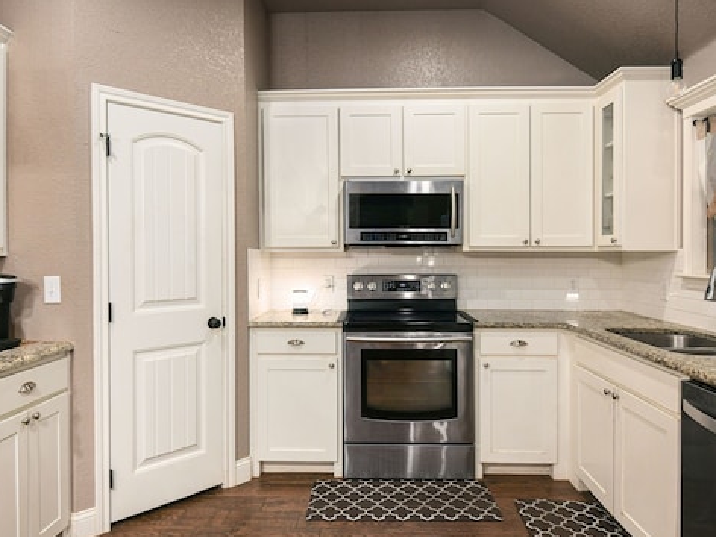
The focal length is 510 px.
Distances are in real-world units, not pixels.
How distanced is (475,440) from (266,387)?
1317 mm

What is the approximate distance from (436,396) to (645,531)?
1236 mm

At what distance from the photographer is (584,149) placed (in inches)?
133

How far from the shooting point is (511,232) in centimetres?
343

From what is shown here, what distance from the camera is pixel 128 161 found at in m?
2.62

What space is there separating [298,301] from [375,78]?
1.75 metres

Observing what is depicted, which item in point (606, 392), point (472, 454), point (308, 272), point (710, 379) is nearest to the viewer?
point (710, 379)

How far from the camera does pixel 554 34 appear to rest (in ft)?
11.4

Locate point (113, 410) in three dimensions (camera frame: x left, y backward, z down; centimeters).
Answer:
(123, -263, 71)

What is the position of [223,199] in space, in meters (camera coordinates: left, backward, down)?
(0.77, -2.97, -0.40)

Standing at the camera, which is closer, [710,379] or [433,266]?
[710,379]

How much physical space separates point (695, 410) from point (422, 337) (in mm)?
1509

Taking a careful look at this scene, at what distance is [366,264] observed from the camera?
3.78 m

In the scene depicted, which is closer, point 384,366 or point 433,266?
point 384,366

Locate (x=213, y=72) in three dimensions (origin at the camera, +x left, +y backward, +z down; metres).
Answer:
(0.83, -2.93, -1.13)

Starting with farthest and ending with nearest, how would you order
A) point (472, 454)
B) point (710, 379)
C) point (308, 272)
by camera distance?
point (308, 272) → point (472, 454) → point (710, 379)

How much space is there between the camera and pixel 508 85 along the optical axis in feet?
12.4

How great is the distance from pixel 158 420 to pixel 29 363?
0.77m

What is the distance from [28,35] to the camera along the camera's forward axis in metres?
2.47

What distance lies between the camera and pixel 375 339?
3.14 meters

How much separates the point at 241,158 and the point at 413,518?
87.0 inches

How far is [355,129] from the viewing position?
135 inches
